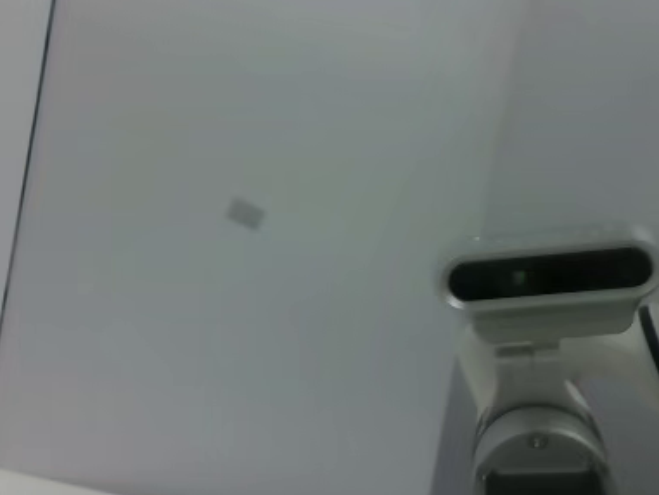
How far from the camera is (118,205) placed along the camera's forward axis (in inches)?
32.07

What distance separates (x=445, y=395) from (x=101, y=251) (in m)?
0.291

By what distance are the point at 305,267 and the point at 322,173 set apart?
74 mm

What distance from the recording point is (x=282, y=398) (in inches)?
32.56

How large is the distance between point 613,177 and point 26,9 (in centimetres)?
45.1

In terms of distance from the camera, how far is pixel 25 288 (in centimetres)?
82.2

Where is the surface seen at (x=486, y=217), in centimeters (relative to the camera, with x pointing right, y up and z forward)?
(12.0, 2.3, 81.0)

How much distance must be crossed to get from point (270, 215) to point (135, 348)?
0.495 feet

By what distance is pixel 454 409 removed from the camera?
0.825m

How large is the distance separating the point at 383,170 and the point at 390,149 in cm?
1.7

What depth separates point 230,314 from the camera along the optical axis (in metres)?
0.822

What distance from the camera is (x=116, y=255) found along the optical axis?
0.819 metres

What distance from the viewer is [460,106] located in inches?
31.50

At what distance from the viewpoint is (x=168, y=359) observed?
82.7cm

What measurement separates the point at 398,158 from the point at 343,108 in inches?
2.24

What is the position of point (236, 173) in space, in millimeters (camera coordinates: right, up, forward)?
(-72, 57, 810)

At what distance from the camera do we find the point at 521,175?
2.643 ft

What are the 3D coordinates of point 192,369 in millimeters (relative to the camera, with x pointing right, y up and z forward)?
(-108, -96, 827)
